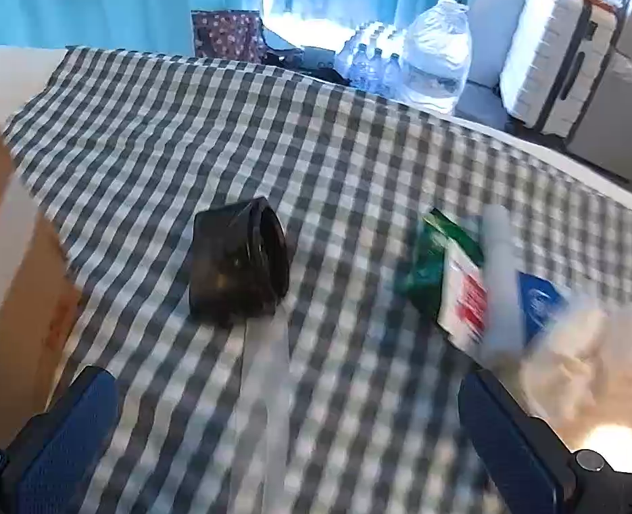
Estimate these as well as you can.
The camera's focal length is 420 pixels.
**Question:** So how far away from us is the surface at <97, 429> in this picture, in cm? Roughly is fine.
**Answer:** 9

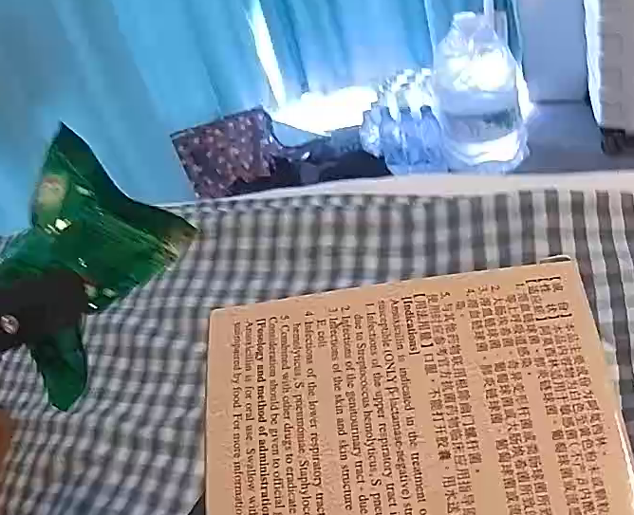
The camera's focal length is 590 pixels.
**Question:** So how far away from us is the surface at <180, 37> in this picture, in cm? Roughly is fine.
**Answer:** 172

